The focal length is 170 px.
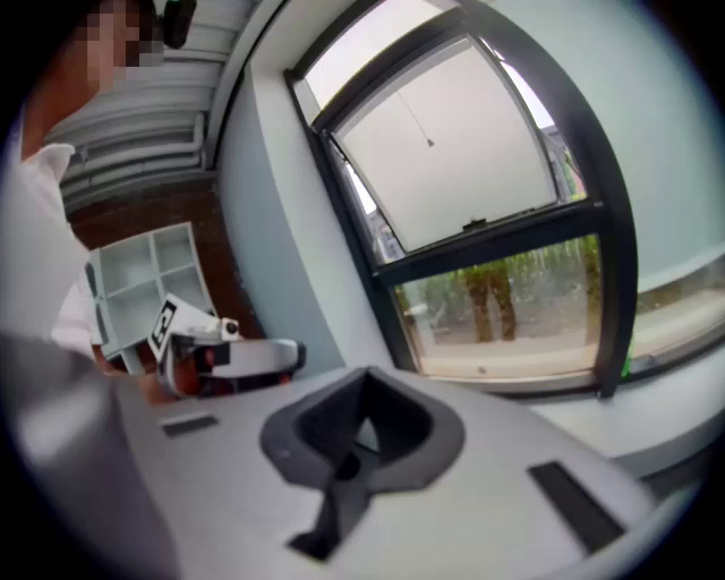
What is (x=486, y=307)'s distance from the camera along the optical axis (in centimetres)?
70.1

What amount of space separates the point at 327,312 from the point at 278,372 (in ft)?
1.59

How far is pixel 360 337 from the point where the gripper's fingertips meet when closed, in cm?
60.4

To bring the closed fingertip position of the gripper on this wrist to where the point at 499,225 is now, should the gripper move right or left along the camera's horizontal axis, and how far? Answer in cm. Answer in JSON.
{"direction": "right", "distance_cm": 40.2}

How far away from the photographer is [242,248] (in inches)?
41.50

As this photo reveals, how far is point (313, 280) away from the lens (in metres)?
0.58

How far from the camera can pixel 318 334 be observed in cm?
65.3

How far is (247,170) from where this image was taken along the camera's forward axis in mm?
675

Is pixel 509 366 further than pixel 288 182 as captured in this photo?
Yes

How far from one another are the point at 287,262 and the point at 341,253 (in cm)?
22.6

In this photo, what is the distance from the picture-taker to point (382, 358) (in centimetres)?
75.8

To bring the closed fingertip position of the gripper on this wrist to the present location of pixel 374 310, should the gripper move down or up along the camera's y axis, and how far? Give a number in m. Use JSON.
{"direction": "down", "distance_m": 0.060}

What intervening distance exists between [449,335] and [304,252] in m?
0.84

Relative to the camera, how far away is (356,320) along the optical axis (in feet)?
2.27

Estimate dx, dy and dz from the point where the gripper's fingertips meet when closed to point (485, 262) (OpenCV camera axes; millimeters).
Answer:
(382, -129, 367)

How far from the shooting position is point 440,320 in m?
0.87

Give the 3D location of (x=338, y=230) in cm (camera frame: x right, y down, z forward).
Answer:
(-12.5, -24.5, 72.2)

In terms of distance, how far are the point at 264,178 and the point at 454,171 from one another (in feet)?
2.66

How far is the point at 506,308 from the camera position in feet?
2.10

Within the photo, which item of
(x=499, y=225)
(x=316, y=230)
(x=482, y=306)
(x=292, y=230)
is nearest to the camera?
(x=499, y=225)

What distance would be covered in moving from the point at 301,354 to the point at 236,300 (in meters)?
1.57

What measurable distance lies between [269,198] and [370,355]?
2.564 ft

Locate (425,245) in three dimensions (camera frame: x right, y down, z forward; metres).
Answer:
(0.319, -0.223, 0.885)

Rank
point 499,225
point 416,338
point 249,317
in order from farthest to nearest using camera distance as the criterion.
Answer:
point 249,317 > point 416,338 > point 499,225

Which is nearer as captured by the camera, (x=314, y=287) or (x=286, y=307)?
(x=314, y=287)

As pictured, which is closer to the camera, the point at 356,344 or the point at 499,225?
the point at 499,225

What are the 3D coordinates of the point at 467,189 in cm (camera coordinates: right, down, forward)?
(44.8, -43.1, 63.6)
